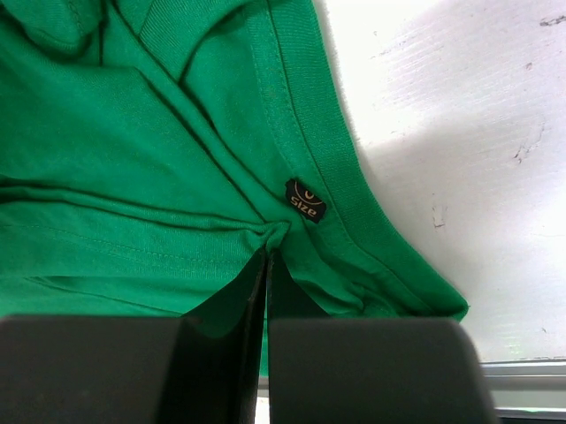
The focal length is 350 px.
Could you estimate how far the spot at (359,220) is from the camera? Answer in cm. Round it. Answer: Around 13 centimeters.
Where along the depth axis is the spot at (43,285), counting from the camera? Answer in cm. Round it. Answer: 21 centimeters, roughly.
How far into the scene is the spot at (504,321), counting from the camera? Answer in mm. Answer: Roughly 148 millimeters.
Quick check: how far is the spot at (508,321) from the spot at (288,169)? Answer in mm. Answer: Close to 116 millimeters.
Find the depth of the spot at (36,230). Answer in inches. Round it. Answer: Depth: 7 inches.
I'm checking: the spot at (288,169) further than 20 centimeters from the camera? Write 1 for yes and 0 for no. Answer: 0
